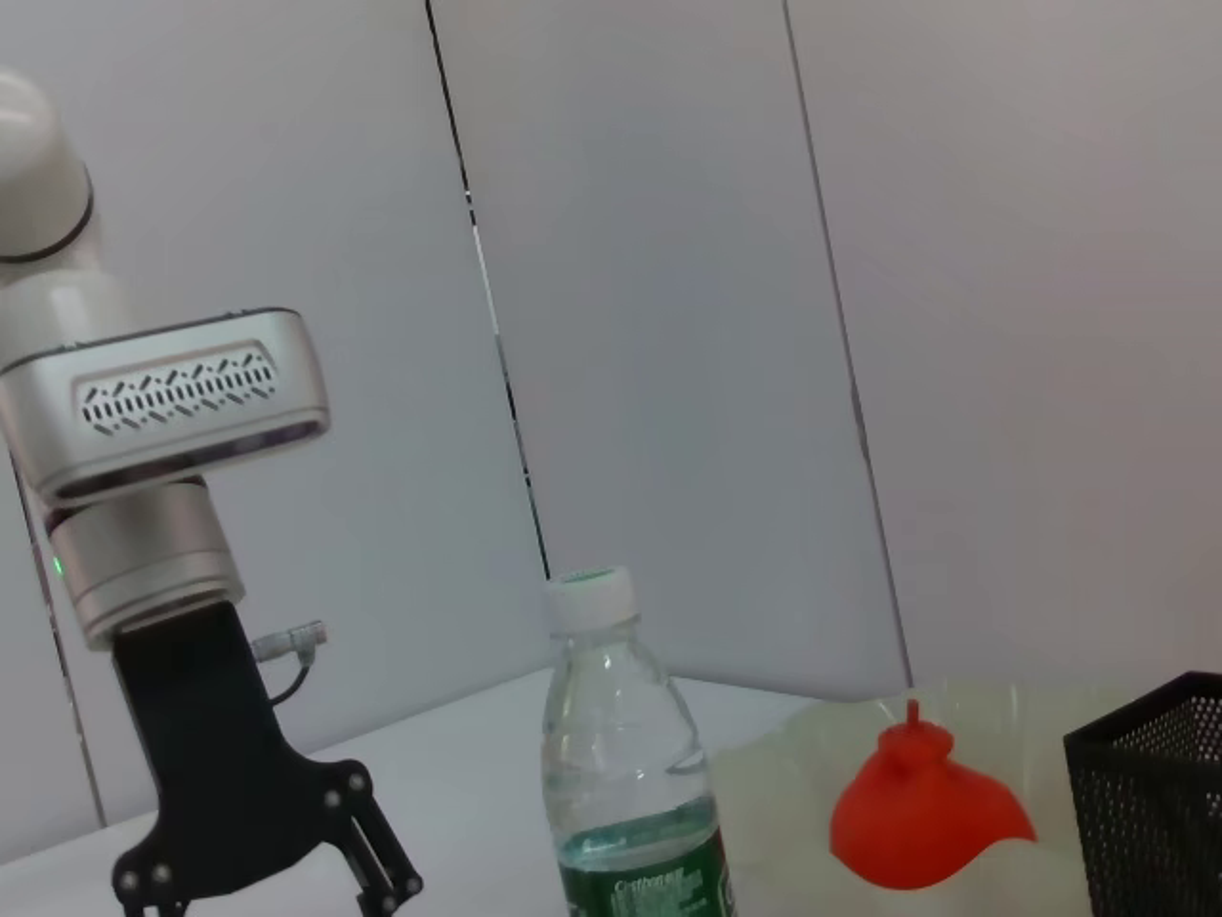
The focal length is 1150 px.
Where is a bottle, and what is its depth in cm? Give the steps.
Position in the image: (623, 772)
Edges: (541, 767), (698, 737)
Span in the image = √((698 − 541)² + (767 − 737)²) = 160 px
Physical span ≈ 5.6 cm
Distance = focal length × physical span ÷ span in the image = 1150 × 5.6 ÷ 160 = 40.2 cm
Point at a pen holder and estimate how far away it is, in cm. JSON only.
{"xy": [1159, 801], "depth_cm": 33.1}
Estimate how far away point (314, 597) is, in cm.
93.4
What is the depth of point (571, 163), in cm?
89.8
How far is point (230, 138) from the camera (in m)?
0.915
